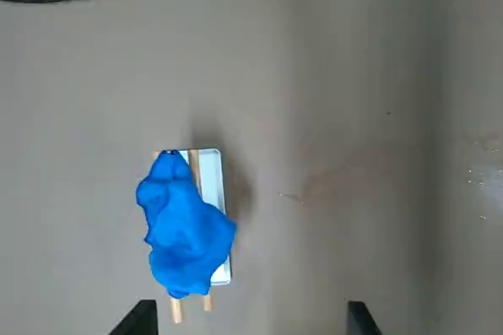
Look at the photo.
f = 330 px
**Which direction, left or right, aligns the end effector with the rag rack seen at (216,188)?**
left

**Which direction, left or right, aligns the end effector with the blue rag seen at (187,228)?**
left

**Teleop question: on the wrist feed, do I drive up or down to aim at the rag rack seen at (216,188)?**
up

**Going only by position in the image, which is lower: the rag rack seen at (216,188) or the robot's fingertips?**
the robot's fingertips

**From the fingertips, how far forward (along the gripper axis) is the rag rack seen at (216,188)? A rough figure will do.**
41 cm

